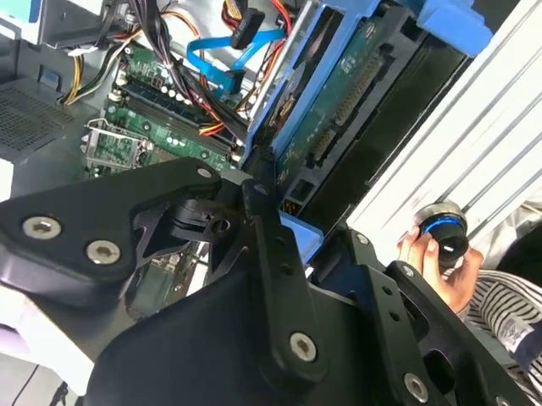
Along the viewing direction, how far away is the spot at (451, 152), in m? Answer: 0.425 m
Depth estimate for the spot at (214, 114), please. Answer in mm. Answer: 330 mm
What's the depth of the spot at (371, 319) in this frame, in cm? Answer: 8.1 cm
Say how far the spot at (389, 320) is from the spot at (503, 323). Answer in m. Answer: 0.736 m
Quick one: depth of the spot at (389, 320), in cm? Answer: 8.1 cm
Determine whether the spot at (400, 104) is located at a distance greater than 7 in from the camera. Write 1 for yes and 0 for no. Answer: 0
